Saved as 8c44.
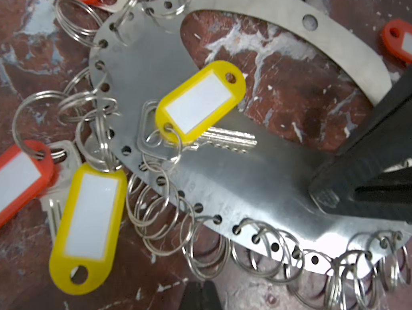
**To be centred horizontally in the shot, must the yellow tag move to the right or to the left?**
right

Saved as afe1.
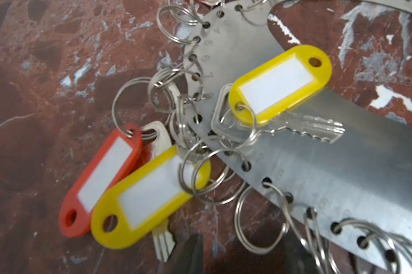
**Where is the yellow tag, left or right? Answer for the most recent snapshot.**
right

